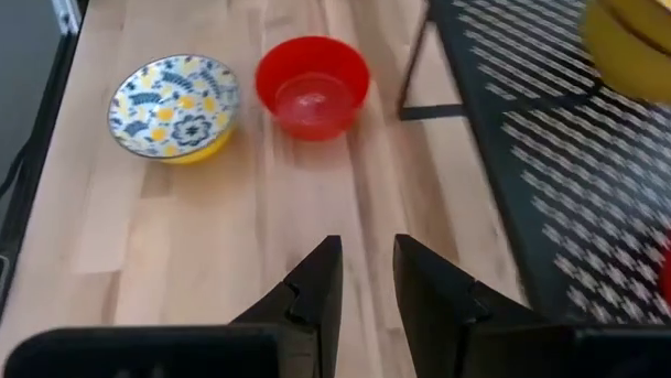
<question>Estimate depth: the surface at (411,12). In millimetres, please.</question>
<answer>roughly 483 mm</answer>
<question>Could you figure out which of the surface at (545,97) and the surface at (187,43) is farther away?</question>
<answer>the surface at (187,43)</answer>
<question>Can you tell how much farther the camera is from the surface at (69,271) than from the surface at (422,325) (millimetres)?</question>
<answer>roughly 244 mm</answer>
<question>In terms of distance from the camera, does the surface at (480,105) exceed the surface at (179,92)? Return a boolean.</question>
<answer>false</answer>
